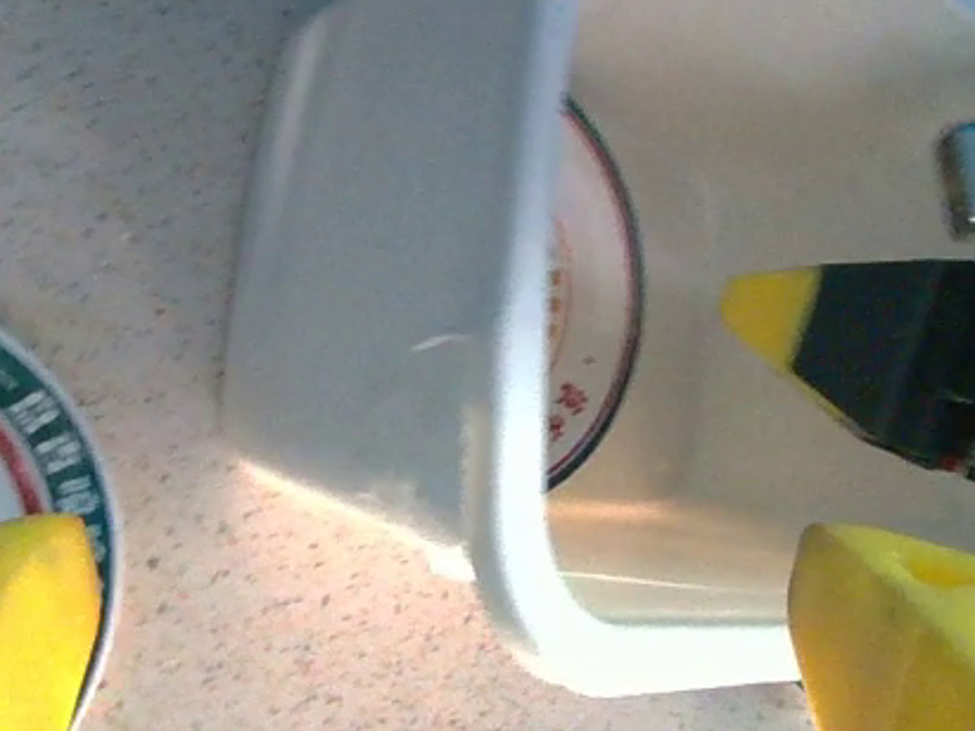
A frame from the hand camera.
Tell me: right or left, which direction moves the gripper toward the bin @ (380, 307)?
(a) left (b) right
a
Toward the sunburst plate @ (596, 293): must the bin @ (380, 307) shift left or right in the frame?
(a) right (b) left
a
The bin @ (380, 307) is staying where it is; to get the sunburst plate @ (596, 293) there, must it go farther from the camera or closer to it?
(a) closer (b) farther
a
